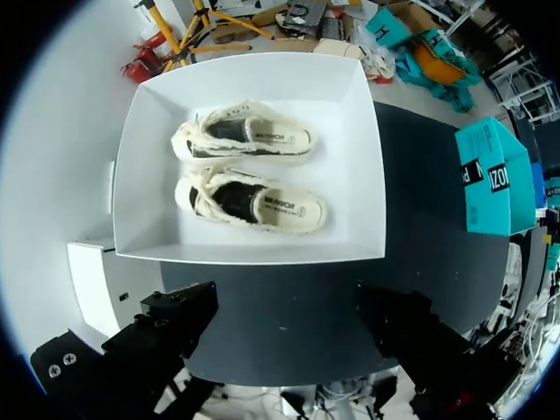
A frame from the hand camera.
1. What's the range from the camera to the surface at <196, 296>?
Roughly 0.078 m.
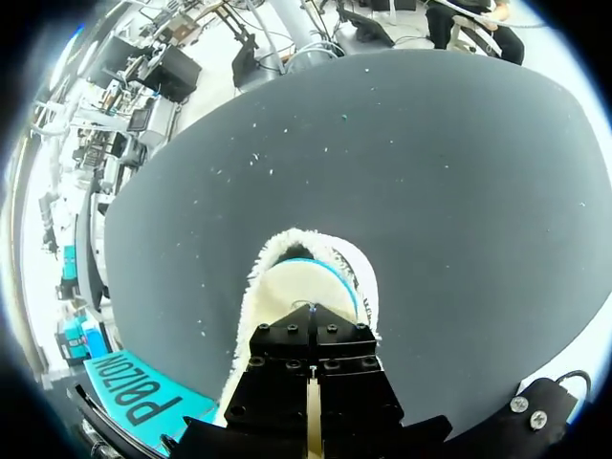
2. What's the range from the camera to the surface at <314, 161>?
Roughly 0.153 m.
